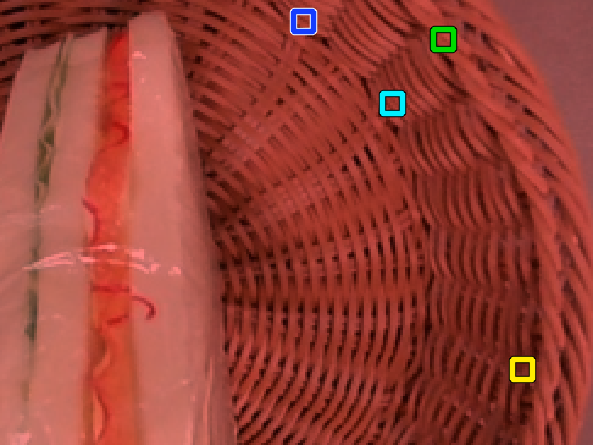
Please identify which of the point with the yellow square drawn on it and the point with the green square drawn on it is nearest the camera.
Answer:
point with the green square drawn on it
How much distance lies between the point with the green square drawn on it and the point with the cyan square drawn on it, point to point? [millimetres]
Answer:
43
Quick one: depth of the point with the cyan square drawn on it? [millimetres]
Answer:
228
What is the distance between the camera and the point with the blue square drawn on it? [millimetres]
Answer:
222
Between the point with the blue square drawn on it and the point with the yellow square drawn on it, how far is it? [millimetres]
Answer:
119
